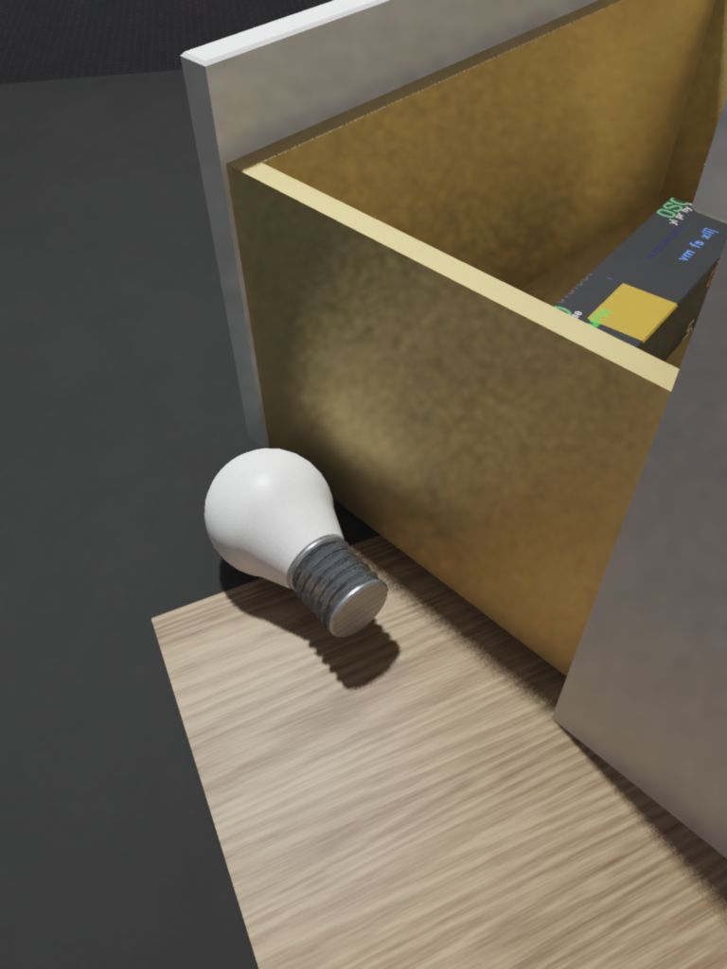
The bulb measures 4 centimetres across.
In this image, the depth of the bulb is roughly 27 centimetres.
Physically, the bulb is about 7 centimetres in length.
